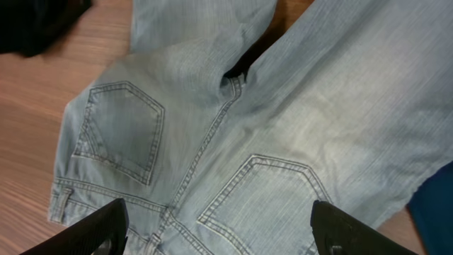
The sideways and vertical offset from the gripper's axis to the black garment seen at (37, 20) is 298 mm left and 74 mm up.
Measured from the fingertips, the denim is 206 mm away.
